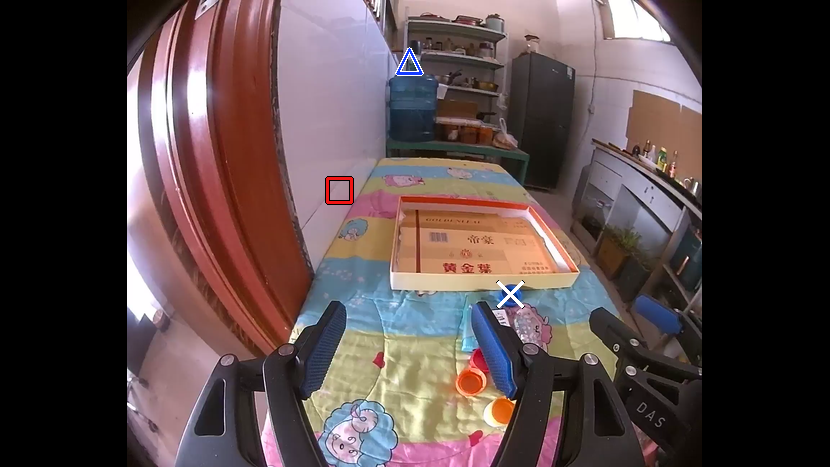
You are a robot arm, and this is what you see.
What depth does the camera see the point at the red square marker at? 0.412 m
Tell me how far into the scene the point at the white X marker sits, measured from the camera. 0.285 m
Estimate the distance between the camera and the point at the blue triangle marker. 0.860 m
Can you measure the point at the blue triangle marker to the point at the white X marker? 1.184 m
